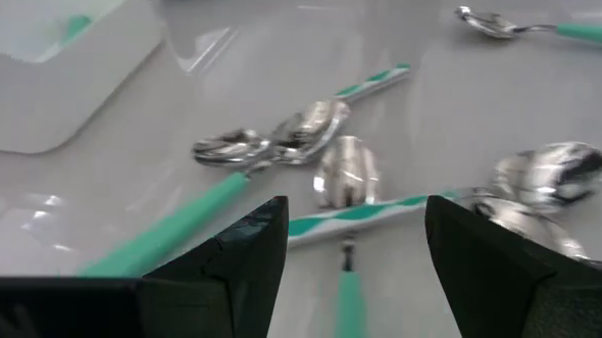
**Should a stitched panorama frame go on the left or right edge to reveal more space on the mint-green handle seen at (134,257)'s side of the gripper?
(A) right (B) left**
B

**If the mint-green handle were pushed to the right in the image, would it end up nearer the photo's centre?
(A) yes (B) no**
A

